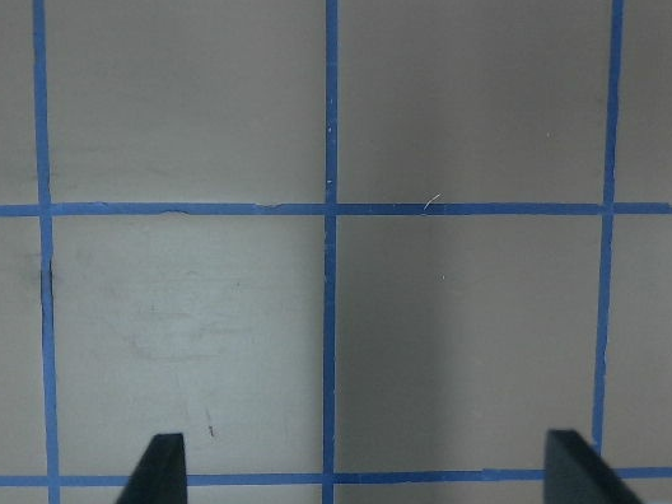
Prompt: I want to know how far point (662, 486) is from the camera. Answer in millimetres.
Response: 551 mm

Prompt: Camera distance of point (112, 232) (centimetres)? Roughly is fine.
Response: 49 cm

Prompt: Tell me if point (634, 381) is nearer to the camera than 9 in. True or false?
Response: False

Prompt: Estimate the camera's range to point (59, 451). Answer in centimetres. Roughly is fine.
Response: 51 cm

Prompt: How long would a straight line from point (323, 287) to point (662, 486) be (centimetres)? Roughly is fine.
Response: 36 cm

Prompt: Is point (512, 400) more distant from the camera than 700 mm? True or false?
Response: False

